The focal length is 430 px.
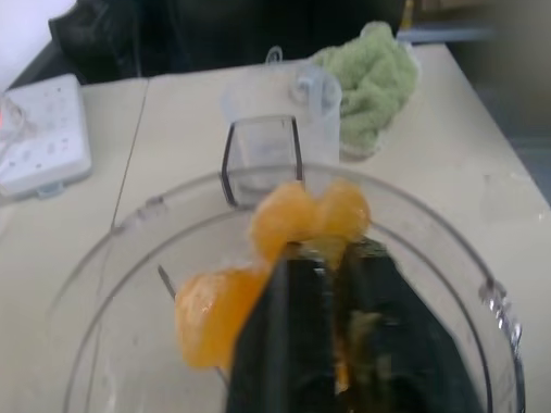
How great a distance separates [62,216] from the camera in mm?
393

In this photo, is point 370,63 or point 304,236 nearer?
point 304,236

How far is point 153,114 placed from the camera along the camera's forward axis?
19.38 inches

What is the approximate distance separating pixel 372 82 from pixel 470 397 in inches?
15.77

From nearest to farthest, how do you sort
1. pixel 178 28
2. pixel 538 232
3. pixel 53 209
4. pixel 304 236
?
1. pixel 304 236
2. pixel 538 232
3. pixel 53 209
4. pixel 178 28

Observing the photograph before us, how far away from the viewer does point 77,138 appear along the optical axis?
43.5 cm

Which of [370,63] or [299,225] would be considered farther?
[370,63]

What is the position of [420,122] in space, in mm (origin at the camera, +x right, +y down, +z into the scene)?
(148, -87, 434)

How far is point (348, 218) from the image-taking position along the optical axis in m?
0.089

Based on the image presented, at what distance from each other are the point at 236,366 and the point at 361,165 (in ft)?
1.144

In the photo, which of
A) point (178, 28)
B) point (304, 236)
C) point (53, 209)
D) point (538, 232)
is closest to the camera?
point (304, 236)

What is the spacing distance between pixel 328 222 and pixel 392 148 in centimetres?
34.2

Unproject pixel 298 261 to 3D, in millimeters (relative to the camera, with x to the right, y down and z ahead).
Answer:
(4, 10, 82)

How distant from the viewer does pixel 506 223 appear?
1.103ft

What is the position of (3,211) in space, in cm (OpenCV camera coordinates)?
(-25.7, 0.5, 40.3)

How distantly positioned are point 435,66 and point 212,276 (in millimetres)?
482

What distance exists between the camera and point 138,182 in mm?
417

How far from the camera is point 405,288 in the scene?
7.4 centimetres

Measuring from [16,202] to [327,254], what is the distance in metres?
0.413

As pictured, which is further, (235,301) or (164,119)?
(164,119)

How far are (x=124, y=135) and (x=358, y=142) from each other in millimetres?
253

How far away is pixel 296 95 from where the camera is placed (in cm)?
48.4

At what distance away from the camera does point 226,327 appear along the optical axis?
3.94 inches
